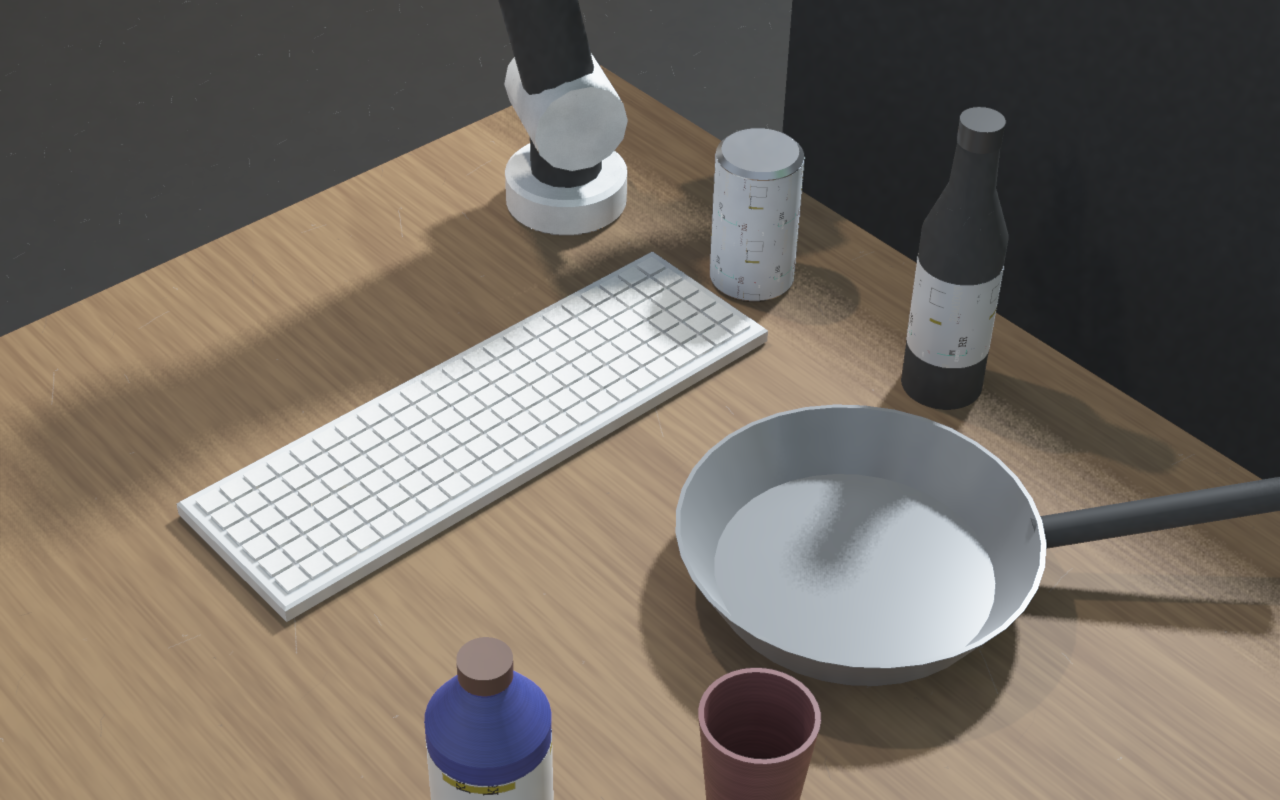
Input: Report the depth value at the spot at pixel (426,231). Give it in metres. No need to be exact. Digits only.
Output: 1.6
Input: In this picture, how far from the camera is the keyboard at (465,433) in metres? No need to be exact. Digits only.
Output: 1.4
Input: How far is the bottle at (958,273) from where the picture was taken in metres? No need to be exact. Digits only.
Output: 1.3
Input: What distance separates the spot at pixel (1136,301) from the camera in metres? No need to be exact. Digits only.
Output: 1.8
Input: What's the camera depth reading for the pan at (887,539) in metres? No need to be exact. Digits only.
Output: 1.3
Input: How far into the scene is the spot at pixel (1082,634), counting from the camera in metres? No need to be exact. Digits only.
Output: 1.3
